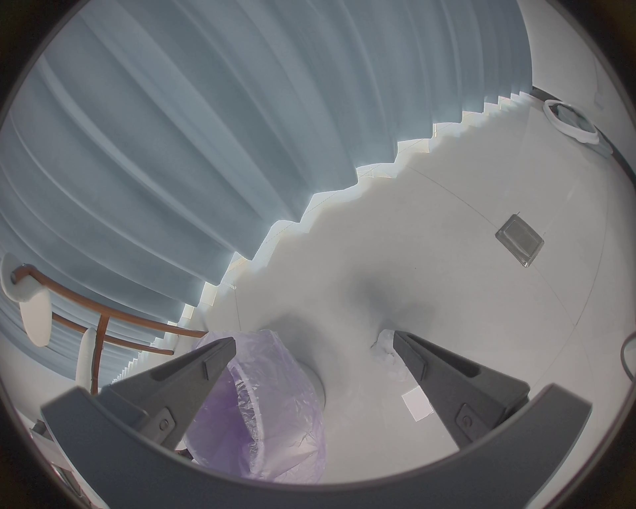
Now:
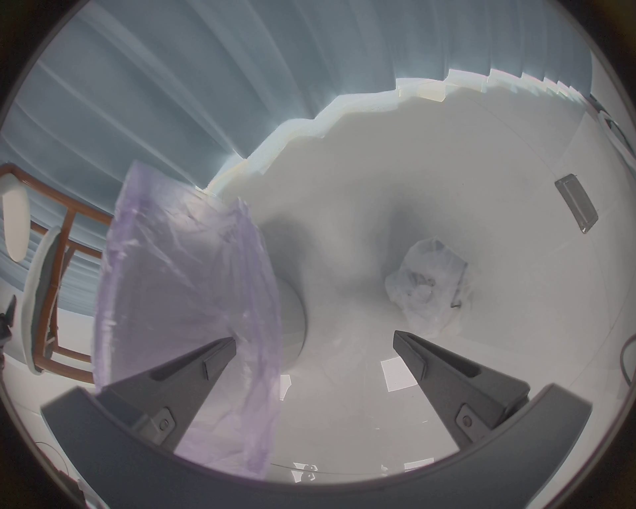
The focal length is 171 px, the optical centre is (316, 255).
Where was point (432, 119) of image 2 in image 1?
[389, 206]
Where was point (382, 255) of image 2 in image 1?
[366, 332]
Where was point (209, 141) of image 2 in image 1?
[215, 245]
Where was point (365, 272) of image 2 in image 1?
[357, 346]
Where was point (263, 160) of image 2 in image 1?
[263, 257]
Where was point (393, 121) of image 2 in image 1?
[359, 215]
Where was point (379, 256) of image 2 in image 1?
[364, 333]
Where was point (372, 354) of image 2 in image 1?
[376, 397]
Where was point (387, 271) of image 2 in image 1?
[371, 343]
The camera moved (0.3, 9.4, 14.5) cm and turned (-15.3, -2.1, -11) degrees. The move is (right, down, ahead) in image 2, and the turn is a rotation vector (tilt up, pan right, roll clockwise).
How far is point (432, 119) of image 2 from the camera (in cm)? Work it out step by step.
Match in image 1: (389, 206)
Lens distortion: too large to triangulate
Estimated depth ≈ 28.5 cm
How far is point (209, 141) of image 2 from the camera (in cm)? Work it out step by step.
Match in image 1: (215, 245)
Lens distortion: too large to triangulate
Estimated depth ≈ 42.3 cm
